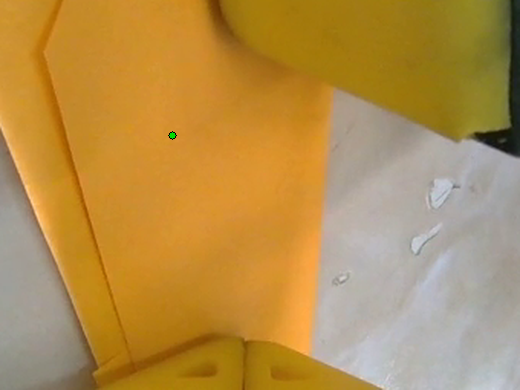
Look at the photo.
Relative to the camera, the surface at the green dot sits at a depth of 8.1 cm.
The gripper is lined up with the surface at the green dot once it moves 1.0 cm left and 3.9 cm up.
